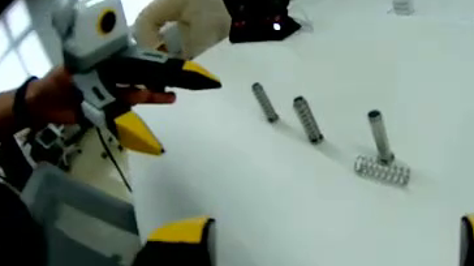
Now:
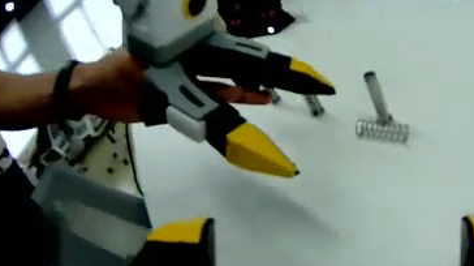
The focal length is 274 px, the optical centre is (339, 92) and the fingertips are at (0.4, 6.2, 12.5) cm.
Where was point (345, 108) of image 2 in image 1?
[345, 138]
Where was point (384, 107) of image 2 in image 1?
[386, 146]
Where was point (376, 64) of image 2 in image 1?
[382, 92]
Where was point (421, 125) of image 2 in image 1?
[422, 168]
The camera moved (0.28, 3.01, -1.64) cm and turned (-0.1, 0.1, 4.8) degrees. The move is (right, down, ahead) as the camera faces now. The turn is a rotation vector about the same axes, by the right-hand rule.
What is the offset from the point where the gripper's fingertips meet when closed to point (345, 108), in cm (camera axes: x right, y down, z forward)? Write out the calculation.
Match in image 1: (345, 138)
Lens distortion: small
With the camera's turn undone = (345, 138) rotated by (0.1, -0.1, -4.8) degrees = (348, 137)
Parallax in y = 137 − 108 = 29 px
Pixels from centre = 137 − 92 = 45 px
Depth = (focal length × move down − pixels from centre × move ahead) / parallax = (274 × 3.01 − 45 × (-1.64)) / 29 = (824.74 − (-73.8)) / 29 = 898.54 / 29 = 31.0 cm
Right of the camera = (x − centre x) × depth / focal length = (345 − 339) × 31.0 / 274 = 0.7 cm
Down from the camera = (y − centre y) × depth / focal length = (108 − 92) × 31.0 / 274 = 1.8 cm
From the fingertips = (right, down, depth) − fingertips = (0.7, 1.8, 31.0) − (0.4, 6.2, 12.5) = (0.3, -4.4, 18.5) cm
Between the fingers? no
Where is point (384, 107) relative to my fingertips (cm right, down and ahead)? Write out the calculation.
Match in image 1: (386, 146)
Lens distortion: small
With the camera's turn undone = (386, 146) rotated by (0.1, -0.1, -4.8) degrees = (390, 141)
Parallax in y = 141 − 107 = 34 px
Pixels from centre = 141 − 92 = 49 px
Depth = (focal length × move down − pixels from centre × move ahead) / parallax = (274 × 3.01 − 49 × (-1.64)) / 34 = (824.74 − (-80.36)) / 34 = 905.1 / 34 = 26.6 cm
Right of the camera = (x − centre x) × depth / focal length = (384 − 339) × 26.6 / 274 = 4.4 cm
Down from the camera = (y − centre y) × depth / focal length = (107 − 92) × 26.6 / 274 = 1.5 cm
From the fingertips = (right, down, depth) − fingertips = (4.4, 1.5, 26.6) − (0.4, 6.2, 12.5) = (4.0, -4.7, 14.1) cm
Between the fingers? no
